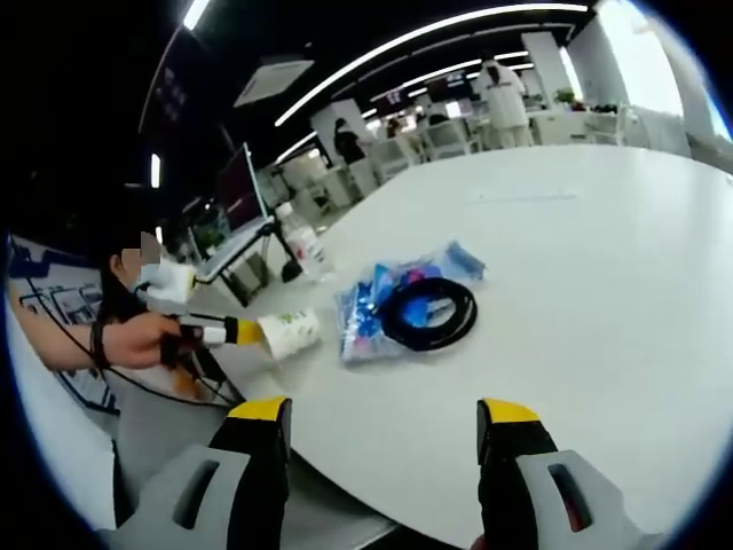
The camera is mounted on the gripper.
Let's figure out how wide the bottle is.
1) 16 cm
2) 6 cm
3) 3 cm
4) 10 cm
2
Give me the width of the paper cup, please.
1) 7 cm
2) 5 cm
2
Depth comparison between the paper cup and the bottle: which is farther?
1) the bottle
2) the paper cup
1
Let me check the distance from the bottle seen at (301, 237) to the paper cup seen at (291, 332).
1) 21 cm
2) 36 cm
1
